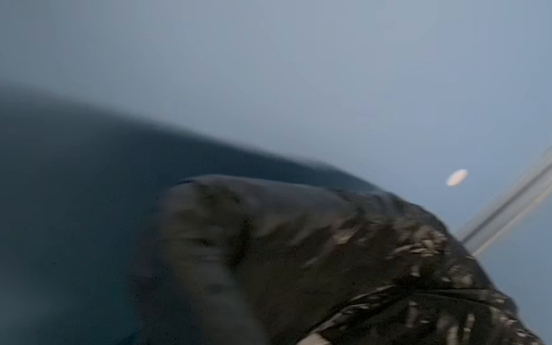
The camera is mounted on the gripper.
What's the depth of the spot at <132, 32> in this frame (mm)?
213

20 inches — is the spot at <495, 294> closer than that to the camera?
Yes

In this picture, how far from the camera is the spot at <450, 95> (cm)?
33.4

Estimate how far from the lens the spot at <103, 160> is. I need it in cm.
25.5

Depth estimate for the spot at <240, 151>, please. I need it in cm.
28.9

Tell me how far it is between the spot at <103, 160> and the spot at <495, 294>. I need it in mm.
284

